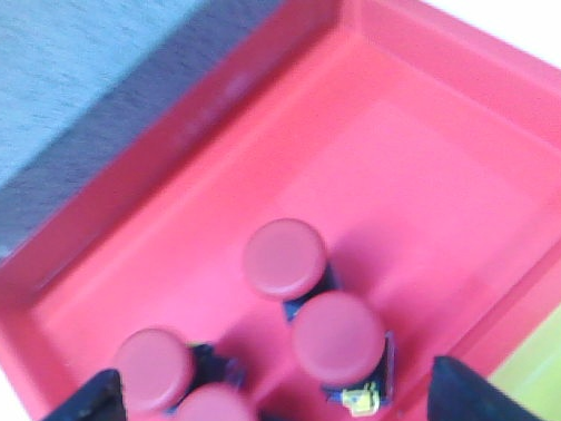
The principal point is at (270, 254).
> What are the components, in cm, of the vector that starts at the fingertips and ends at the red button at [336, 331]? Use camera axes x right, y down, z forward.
[2.3, -0.1, 10.1]
